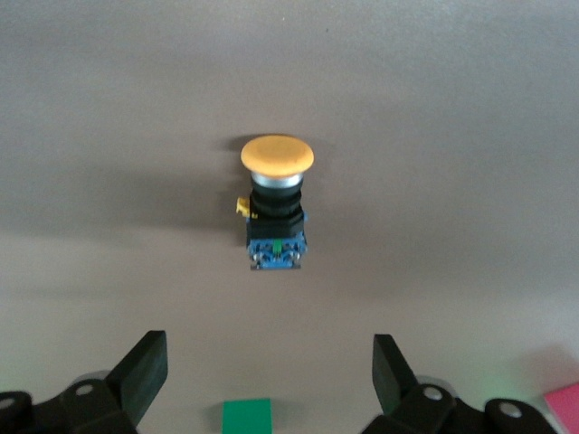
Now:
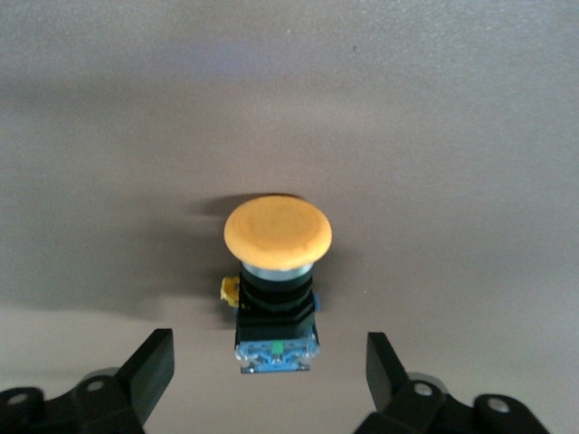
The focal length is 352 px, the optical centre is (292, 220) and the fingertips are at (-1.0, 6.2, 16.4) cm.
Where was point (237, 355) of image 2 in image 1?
[248, 254]
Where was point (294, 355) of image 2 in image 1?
[289, 254]
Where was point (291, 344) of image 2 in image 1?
[287, 244]
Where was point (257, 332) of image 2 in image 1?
[263, 233]
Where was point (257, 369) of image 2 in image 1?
[262, 266]
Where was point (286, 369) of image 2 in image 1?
[283, 266]
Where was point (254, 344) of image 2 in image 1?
[261, 243]
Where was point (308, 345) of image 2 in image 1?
[299, 245]
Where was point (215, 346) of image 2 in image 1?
[230, 262]
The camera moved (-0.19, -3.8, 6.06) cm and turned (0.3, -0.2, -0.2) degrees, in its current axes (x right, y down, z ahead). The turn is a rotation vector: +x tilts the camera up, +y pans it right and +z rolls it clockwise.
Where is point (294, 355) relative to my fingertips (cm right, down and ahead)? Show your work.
Match in image 1: (289, 254)
Lens distortion: small
Without the rotation = (289, 254) rotated by (-0.3, 0.2, 0.2) degrees = (290, 256)
Parallax in y = 256 - 355 = -99 px
Pixels from centre = 256 - 220 = 36 px
Depth = (focal length · move down - pixels from centre · move ahead) / parallax = (352 · (-3.8) - 36 · 6.06) / (-99) = (-1337.6 - 218.16) / (-99) = -1555.76 / (-99) = 15.7 cm
Right of the camera = (x - centre x) · depth / focal length = (294 - 292) · 15.7 / 352 = 0.1 cm
Down from the camera = (y - centre y) · depth / focal length = (355 - 220) · 15.7 / 352 = 6.0 cm
From the fingertips = (right, down, depth) - fingertips = (0.1, 6.0, 15.7) - (-1.0, 6.2, 16.4) = (1.1, -0.2, -0.7) cm
If I closed now, would that point be between the fingertips? yes
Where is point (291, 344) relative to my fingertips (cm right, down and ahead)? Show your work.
Match in image 1: (287, 244)
Lens distortion: small
Without the rotation = (287, 244) rotated by (-0.3, 0.2, 0.2) degrees = (288, 246)
Parallax in y = 246 - 344 = -98 px
Pixels from centre = 246 - 220 = 26 px
Depth = (focal length · move down - pixels from centre · move ahead) / parallax = (352 · (-3.8) - 26 · 6.06) / (-98) = (-1337.6 - 157.56) / (-98) = -1495.16 / (-98) = 15.3 cm
Right of the camera = (x - centre x) · depth / focal length = (291 - 292) · 15.3 / 352 = 0.0 cm
Down from the camera = (y - centre y) · depth / focal length = (344 - 220) · 15.3 / 352 = 5.4 cm
From the fingertips = (right, down, depth) - fingertips = (0.0, 5.4, 15.3) - (-1.0, 6.2, 16.4) = (1.0, -0.8, -1.1) cm
If I closed now, would that point be between the fingertips? yes
